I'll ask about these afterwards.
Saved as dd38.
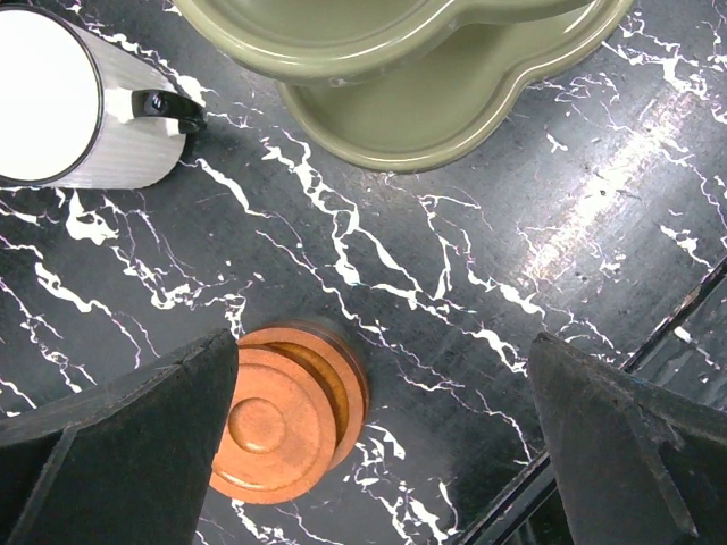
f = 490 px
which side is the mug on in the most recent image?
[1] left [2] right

1

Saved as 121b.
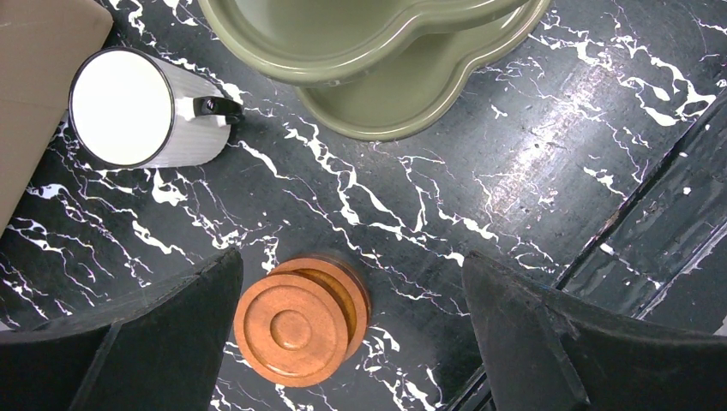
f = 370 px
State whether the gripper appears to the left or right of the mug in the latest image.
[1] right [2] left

1

